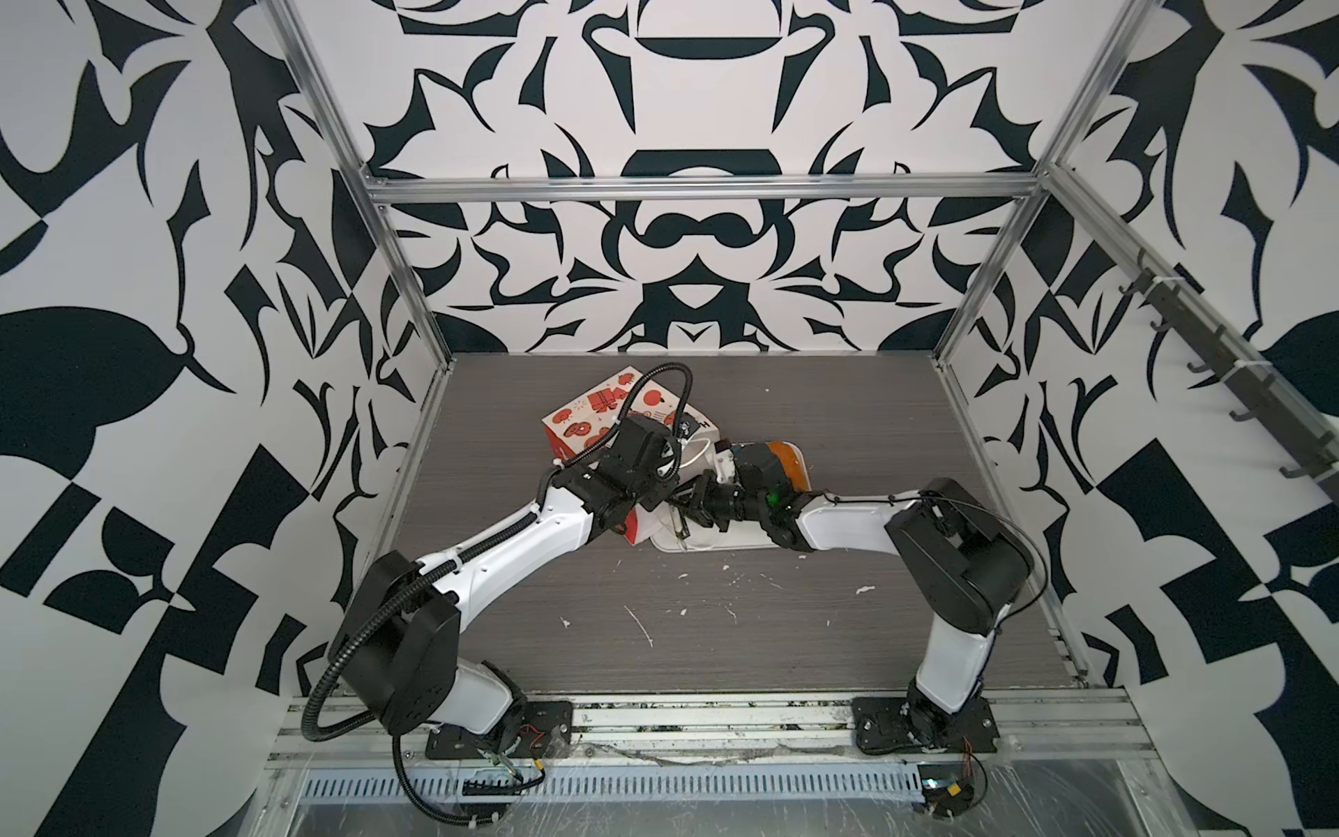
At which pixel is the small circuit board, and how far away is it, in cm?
(942, 785), 71.9 cm
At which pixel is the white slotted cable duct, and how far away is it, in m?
(614, 781), 0.714 m
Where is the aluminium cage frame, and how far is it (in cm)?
(1036, 183), 93.4 cm
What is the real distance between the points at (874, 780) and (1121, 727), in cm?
38.1
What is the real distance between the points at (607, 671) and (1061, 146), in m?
1.124
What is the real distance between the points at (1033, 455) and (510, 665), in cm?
97.5
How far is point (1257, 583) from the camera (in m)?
0.605
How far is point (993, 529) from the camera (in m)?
0.521
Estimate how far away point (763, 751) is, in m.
0.734
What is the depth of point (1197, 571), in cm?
67.6
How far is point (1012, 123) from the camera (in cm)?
89.0
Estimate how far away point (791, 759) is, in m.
0.731
